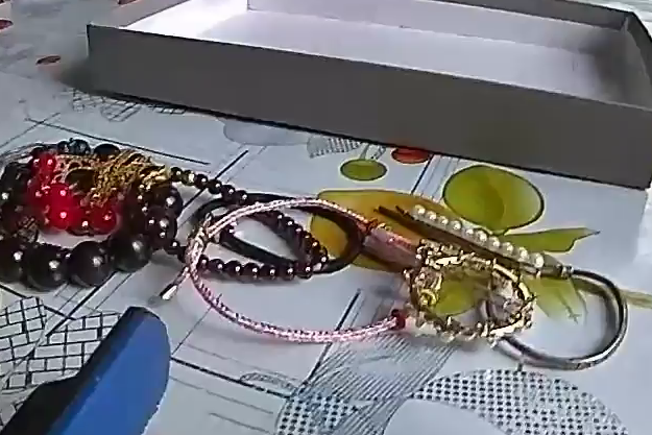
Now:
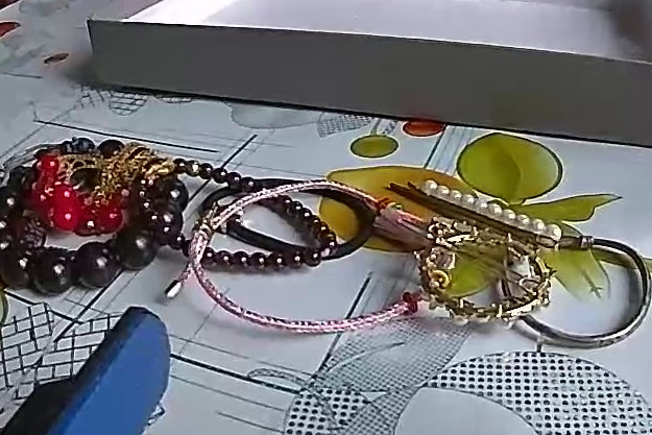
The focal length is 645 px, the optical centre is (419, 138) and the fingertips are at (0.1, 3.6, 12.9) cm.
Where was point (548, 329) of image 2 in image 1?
[529, 350]
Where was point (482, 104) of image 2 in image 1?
[468, 136]
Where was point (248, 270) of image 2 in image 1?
[241, 279]
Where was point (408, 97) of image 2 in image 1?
[397, 124]
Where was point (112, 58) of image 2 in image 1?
[106, 64]
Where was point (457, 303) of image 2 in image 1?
[444, 320]
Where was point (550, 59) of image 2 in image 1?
[536, 97]
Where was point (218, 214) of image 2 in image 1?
[213, 223]
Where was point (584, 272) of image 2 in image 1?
[564, 300]
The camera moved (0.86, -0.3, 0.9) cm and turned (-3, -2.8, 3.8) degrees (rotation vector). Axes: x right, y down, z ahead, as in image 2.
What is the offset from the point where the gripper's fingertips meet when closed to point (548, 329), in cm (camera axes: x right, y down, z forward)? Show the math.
In image 1: (529, 350)
Lens distortion: too large to triangulate
Depth by eye ≈ 16.6 cm
Right of the camera ≈ 3.5 cm
Down from the camera ≈ 5.1 cm
From the fingertips = (right, down, depth) - fingertips = (3.5, 5.1, 16.6) - (0.1, 3.6, 12.9) = (3.4, 1.5, 3.7) cm
Is that point where the fingertips would close? no
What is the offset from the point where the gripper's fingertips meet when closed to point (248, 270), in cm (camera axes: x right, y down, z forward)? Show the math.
In image 1: (241, 279)
Lens distortion: small
Without the rotation = (241, 279) rotated by (3, 2.8, -3.8) degrees = (284, 253)
Parallax in x = 284 - 248 = 36 px
Pixels from centre = 284 - 419 = -135 px
Depth = (focal length · move right - pixels from centre · move ahead) / parallax = (645 · 0.86 - (-135) · 0.9) / 36 = (554.7 - (-121.5)) / 36 = 676.2 / 36 = 18.8 cm
Right of the camera ≈ -5.2 cm
Down from the camera ≈ 4.0 cm
From the fingertips = (right, down, depth) - fingertips = (-5.2, 4.0, 18.8) - (0.1, 3.6, 12.9) = (-5.3, 0.4, 5.9) cm
Is that point where the fingertips would close? no
